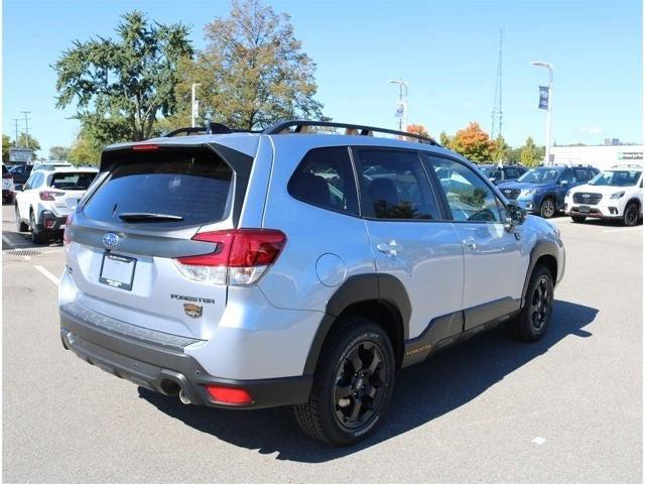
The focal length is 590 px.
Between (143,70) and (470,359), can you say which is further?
(143,70)

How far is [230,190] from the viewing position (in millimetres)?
3031

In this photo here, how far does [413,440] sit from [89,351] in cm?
198

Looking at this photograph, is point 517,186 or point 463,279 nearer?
point 463,279

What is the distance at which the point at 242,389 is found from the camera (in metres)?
2.91

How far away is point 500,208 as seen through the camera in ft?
16.0

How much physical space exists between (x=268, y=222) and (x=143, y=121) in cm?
5071

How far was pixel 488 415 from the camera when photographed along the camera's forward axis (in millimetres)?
3910

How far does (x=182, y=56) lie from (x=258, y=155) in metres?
45.6

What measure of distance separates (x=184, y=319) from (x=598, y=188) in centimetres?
1669

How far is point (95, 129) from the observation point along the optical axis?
1927 inches

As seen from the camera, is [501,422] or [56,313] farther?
[56,313]

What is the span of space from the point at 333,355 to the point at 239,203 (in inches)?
38.6

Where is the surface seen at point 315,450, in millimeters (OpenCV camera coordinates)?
(-38, 1209, 3451)

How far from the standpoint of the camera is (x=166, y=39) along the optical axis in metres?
50.5

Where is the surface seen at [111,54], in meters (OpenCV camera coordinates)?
(-17.46, -15.46, 49.12)

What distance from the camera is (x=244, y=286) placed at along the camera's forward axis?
112 inches

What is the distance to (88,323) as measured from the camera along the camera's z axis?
135 inches

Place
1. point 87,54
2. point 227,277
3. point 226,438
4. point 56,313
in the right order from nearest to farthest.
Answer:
1. point 227,277
2. point 226,438
3. point 56,313
4. point 87,54

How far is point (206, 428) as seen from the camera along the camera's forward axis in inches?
146

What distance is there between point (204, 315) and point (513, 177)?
2296 cm

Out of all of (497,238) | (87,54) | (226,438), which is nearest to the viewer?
(226,438)

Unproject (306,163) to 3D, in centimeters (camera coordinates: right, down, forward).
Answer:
(-9, -44, 332)
